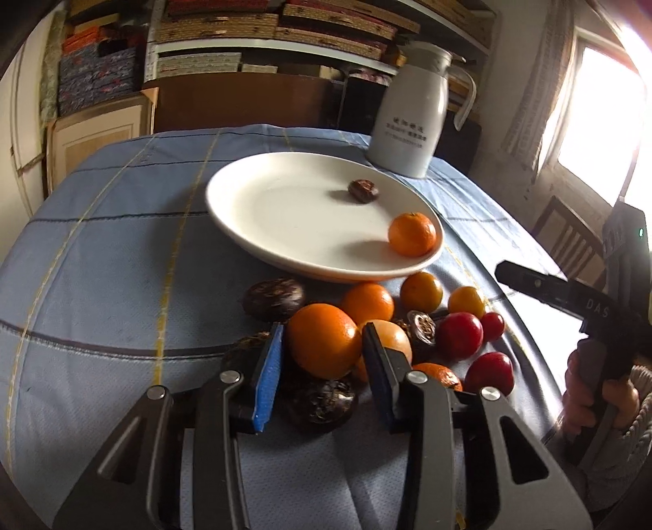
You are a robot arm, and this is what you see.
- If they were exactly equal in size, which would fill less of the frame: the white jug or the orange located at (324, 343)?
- the white jug
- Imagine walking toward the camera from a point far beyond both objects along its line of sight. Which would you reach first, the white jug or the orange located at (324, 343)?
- the white jug
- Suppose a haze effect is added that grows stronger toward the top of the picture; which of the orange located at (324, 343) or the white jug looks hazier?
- the white jug
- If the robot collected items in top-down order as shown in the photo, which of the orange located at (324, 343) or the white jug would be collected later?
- the orange
